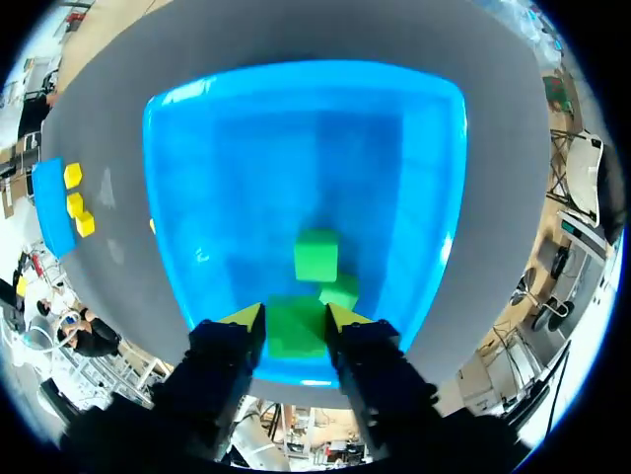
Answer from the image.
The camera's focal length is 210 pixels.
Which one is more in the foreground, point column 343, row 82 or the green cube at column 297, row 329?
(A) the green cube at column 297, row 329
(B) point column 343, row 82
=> (B)
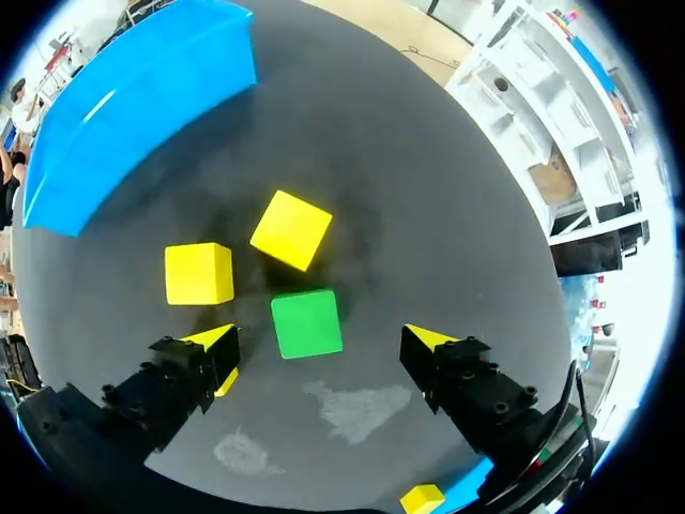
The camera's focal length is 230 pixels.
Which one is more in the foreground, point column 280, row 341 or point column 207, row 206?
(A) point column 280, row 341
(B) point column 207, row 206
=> (A)
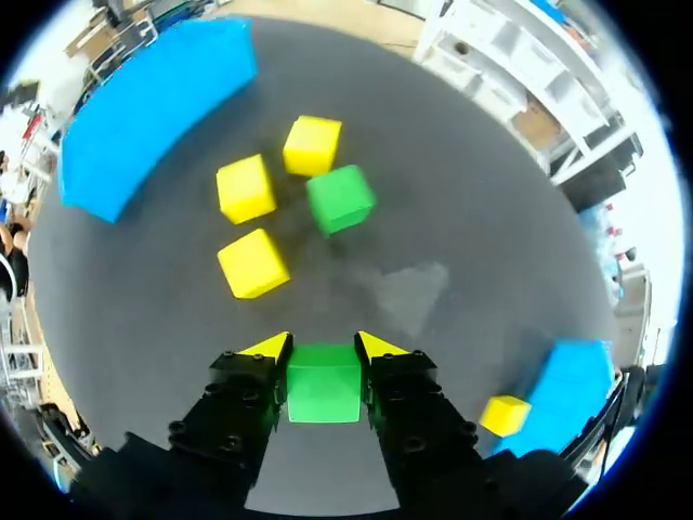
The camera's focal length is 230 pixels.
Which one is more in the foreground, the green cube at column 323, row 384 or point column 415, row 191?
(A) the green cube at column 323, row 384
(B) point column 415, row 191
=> (A)
